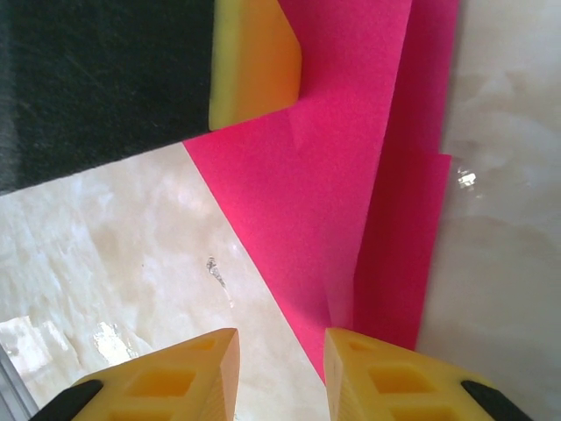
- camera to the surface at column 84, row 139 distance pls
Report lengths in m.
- ~0.050 m.
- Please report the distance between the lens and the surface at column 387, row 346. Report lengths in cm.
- ~7.7 cm.
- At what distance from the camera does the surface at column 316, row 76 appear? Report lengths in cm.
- ~10.1 cm.
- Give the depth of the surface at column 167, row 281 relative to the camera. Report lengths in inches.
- ~6.0 in.
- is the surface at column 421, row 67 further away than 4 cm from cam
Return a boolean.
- True
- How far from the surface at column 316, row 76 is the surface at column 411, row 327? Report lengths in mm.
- ~77 mm.
